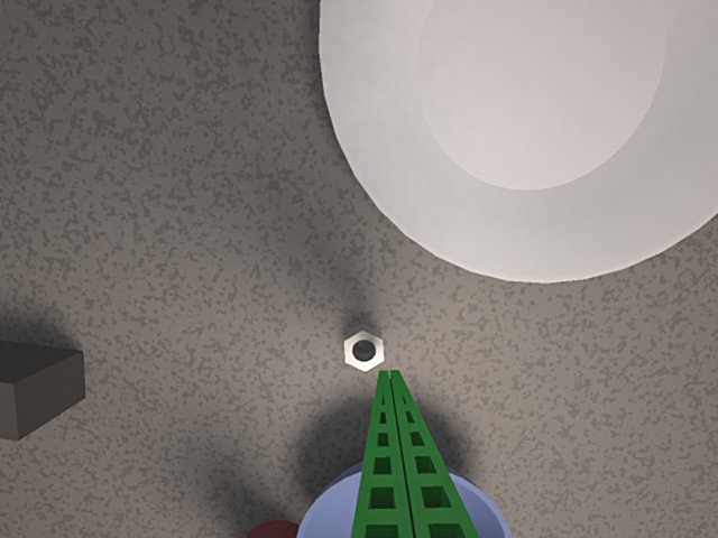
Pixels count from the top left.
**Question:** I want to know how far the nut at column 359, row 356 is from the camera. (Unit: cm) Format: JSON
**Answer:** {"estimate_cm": 15.2}

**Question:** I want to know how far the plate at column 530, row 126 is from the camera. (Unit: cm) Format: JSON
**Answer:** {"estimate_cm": 13.2}

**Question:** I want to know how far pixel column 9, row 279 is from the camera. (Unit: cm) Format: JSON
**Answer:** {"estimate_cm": 15.5}

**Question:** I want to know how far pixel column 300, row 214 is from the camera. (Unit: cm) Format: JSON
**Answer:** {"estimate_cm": 14.5}

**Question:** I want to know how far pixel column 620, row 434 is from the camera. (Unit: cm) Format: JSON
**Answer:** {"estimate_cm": 16.3}

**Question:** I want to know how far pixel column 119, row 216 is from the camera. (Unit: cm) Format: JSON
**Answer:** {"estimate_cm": 14.8}

